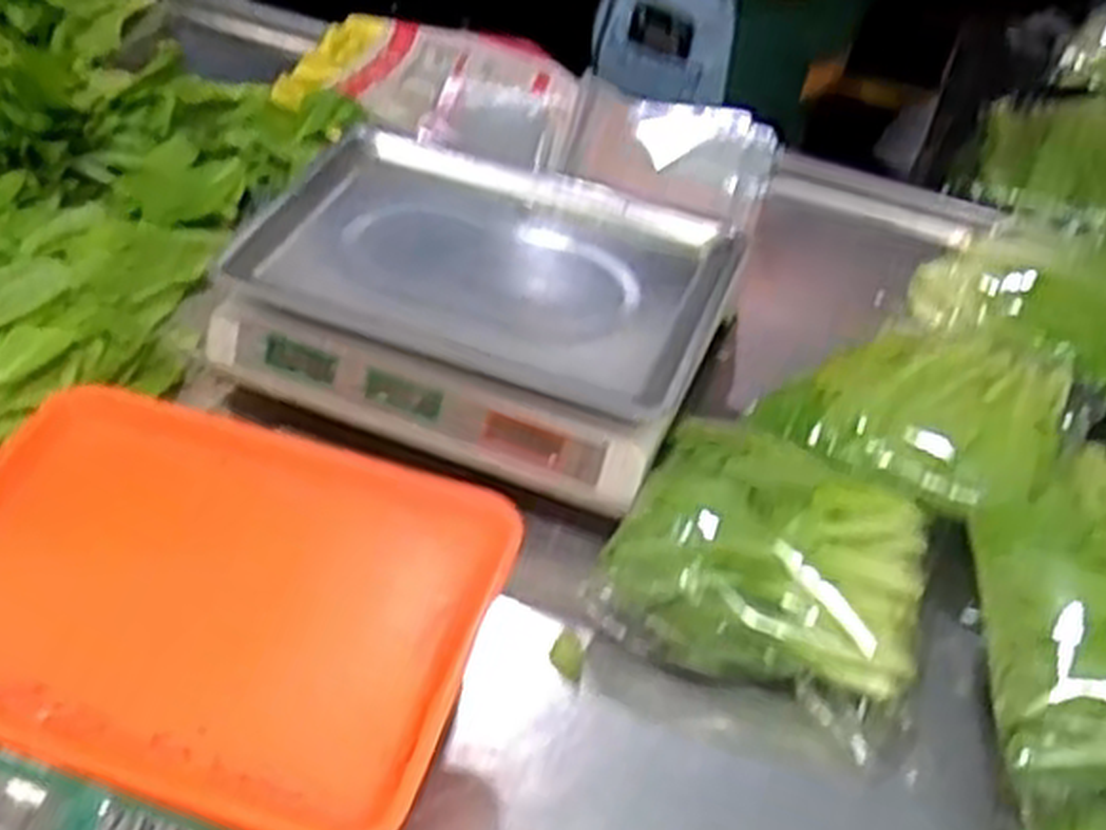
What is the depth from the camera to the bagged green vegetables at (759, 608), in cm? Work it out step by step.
Edge pixels: (615, 529), (917, 674)
Physical size parallel to the image plane ≈ 21.3 cm
Apparent size = √((917 - 615)² + (674 - 529)²) = 335 px
Focal length ≈ 1210 px
Distance from the camera = focal length · physical size / apparent size = 1210 · 21.3 / 335 = 76.9 cm
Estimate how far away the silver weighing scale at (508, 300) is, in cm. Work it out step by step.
Edge pixels: (244, 224), (693, 382)
Physical size parallel to the image plane ≈ 35.6 cm
Apparent size = √((693 - 244)² + (382 - 224)²) = 476 px
Distance from the camera = focal length · physical size / apparent size = 1210 · 35.6 / 476 = 90.5 cm
